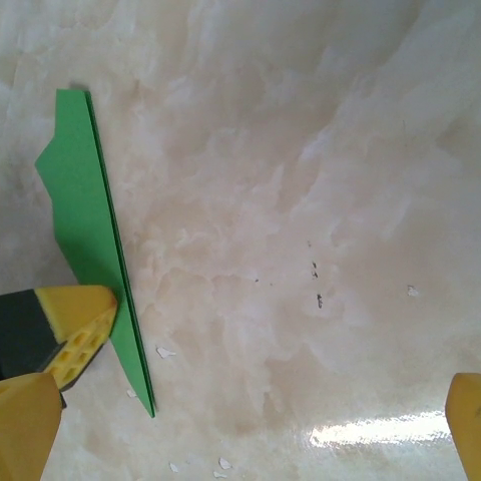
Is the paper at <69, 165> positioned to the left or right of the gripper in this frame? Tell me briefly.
Left for the paper at <69, 165>.
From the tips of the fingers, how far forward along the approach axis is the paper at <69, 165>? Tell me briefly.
Estimated 0.192 meters.
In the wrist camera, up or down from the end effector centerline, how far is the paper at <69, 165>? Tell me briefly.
It's 0.006 meters up.
